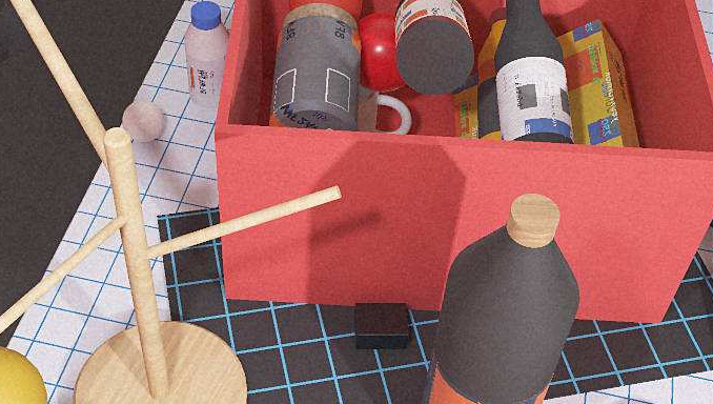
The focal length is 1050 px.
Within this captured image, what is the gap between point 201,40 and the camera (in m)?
1.059

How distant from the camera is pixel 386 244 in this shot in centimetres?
89.6

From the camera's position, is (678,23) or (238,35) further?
(678,23)

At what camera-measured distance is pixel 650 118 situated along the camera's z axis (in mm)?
1011

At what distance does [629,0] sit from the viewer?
1056mm

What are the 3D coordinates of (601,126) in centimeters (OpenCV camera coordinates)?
(21.8, -6.7, 94.7)

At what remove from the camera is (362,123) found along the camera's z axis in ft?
3.391

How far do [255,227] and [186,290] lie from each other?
0.411 feet

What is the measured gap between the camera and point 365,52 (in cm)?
97.1

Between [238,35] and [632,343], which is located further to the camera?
[632,343]

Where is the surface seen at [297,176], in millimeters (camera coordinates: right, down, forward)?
(-47, -20, 832)

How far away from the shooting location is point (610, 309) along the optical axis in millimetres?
960

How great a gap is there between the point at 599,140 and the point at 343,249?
0.249 metres

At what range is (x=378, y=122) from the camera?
3.664 feet

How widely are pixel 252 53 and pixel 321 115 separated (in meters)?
0.159

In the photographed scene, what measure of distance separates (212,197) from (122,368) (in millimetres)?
218

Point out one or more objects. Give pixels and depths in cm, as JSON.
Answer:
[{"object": "block", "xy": [381, 326], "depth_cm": 92.5}, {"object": "ball", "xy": [143, 121], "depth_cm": 105.6}, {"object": "bottle", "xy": [498, 337], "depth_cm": 67.5}]
